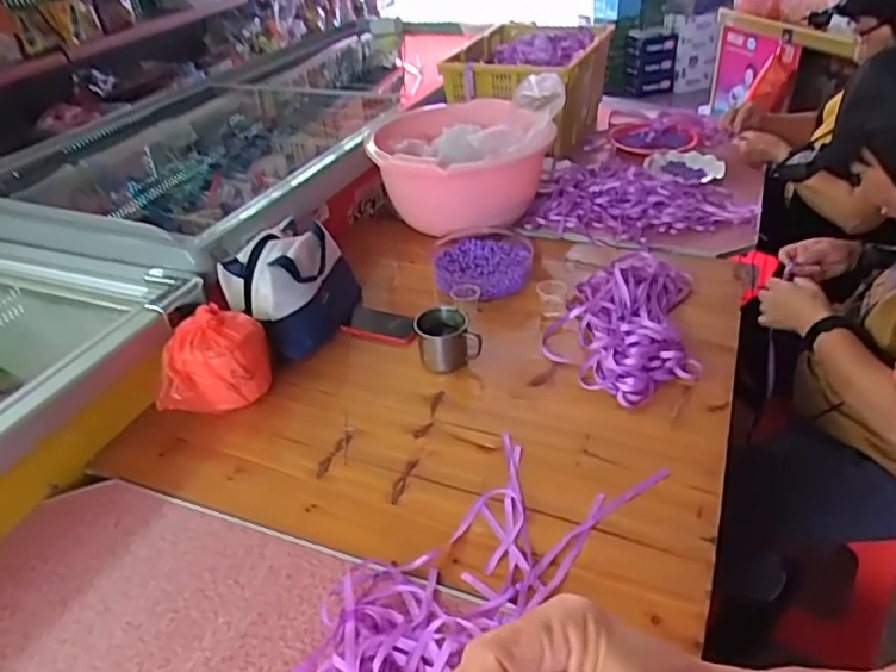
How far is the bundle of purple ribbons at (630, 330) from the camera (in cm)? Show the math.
Edge pixels: (542, 350), (687, 350)
Actual size ≈ 24.7 cm
Size in pixels = 687 − 542 = 145 px
Focal length ≈ 660 px
Depth = focal length × actual size ÷ size in pixels = 660 × 24.7 ÷ 145 = 112.4 cm
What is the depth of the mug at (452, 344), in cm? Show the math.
Edge pixels: (417, 339), (482, 339)
Actual size ≈ 10.5 cm
Size in pixels = 482 − 417 = 65 px
Depth = focal length × actual size ÷ size in pixels = 660 × 10.5 ÷ 65 = 106.6 cm
